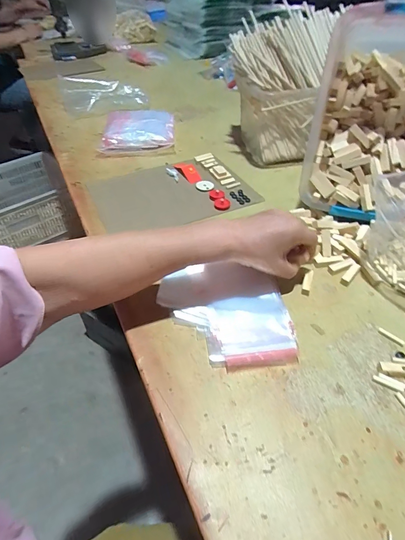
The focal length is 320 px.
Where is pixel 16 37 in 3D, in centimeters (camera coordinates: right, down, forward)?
(-95.7, -119.2, 165.8)

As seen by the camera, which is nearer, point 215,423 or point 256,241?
point 215,423

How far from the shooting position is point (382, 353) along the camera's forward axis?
36.6 cm

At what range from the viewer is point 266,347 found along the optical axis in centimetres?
36.0

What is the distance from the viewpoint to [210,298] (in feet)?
1.372

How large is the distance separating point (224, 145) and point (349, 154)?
34.5cm

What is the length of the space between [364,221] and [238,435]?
36.9 cm

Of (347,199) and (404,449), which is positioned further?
(347,199)

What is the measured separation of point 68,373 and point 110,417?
0.842ft

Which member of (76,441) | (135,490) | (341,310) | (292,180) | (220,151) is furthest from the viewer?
(76,441)

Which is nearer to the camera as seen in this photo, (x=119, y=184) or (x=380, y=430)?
(x=380, y=430)

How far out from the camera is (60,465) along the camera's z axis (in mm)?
920

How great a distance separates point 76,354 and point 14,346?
960 mm

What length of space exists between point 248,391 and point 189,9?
1.634 m

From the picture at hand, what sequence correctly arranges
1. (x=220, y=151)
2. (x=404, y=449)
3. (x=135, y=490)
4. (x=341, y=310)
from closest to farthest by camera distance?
1. (x=404, y=449)
2. (x=341, y=310)
3. (x=220, y=151)
4. (x=135, y=490)

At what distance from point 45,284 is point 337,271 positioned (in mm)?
369

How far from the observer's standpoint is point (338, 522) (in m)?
0.258

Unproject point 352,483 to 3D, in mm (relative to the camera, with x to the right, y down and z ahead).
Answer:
(128, 183, 276)

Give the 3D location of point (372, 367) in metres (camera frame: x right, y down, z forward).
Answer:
(0.186, 0.106, 0.353)

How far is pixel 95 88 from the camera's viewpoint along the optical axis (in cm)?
93.0

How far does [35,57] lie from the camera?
4.287 ft

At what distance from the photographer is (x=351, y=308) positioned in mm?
412

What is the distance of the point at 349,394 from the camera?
13.04 inches
